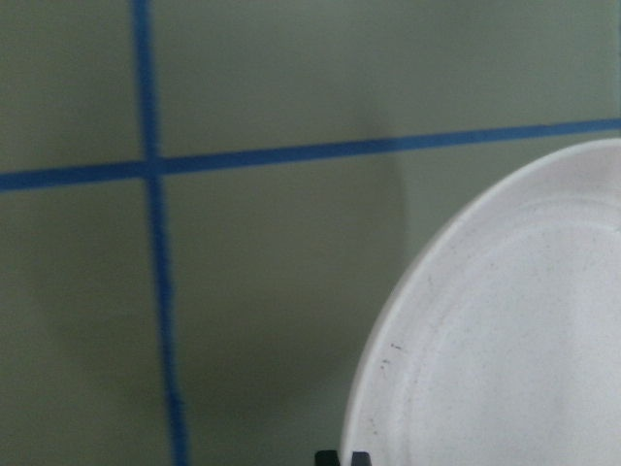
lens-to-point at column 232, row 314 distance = 27.8 cm
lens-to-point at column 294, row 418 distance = 29.6 cm
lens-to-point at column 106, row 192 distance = 25.1 cm
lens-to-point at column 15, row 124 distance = 23.5 cm
